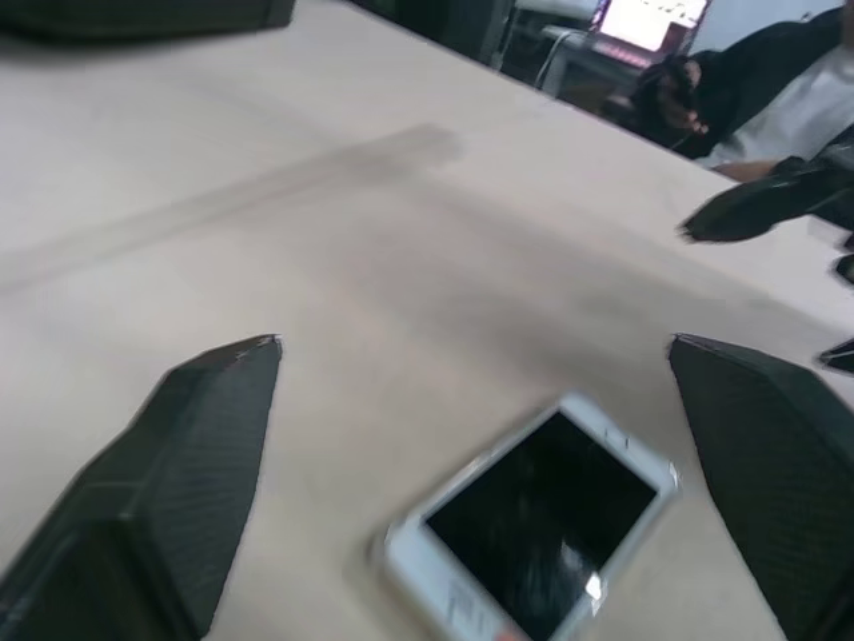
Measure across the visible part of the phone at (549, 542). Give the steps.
Real span ≈ 6.2 cm
Endpoints: (479, 455), (600, 605)
Span in the image = √((600 - 479)² + (605 - 455)²) = 193 px
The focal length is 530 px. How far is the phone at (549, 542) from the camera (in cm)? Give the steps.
Distance = focal length × real span / span in the image = 530 × 6.2 / 193 = 17.0 cm
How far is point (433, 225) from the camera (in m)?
0.325
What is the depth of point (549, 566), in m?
0.165
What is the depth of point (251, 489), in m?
0.083
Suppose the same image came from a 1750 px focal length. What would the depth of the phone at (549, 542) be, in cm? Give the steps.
Distance = focal length × real span / span in the image = 1750 × 6.2 / 193 = 56.2 cm
